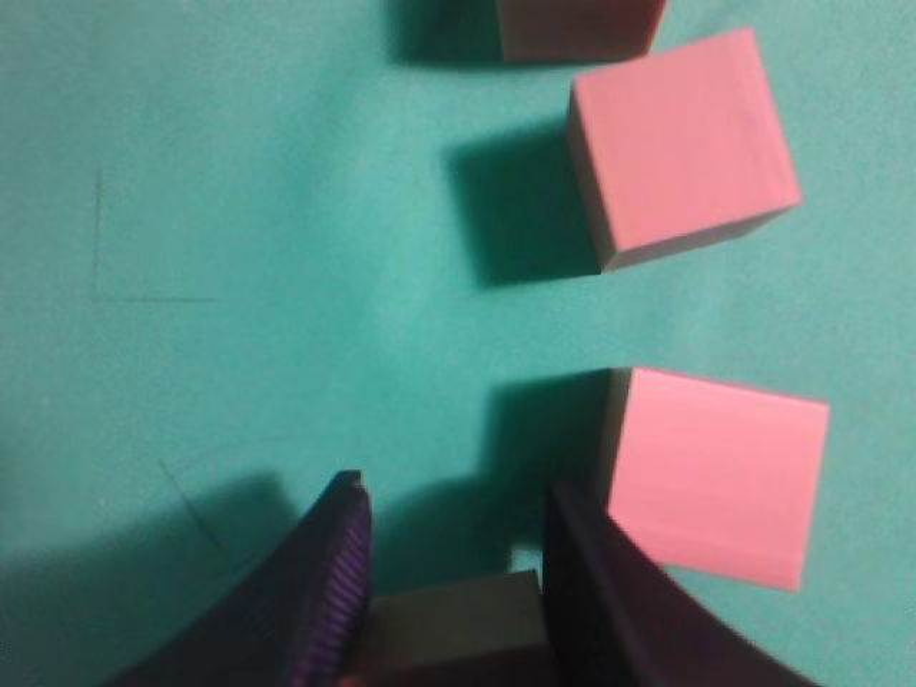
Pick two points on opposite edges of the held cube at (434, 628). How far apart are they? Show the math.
True span: about 2.8 cm
Endpoints: (365, 628), (544, 628)
Span in the image = 544 - 365 = 179 px
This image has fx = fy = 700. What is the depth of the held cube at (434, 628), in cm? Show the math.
Depth = focal length * true span / span in the image = 700 * 2.8 / 179 = 10.9 cm
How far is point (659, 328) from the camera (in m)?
0.14
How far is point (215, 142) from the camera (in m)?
0.15
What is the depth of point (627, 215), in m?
0.12
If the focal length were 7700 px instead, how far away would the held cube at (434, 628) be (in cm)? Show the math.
Depth = focal length * true span / span in the image = 7700 * 2.8 / 179 = 120.4 cm
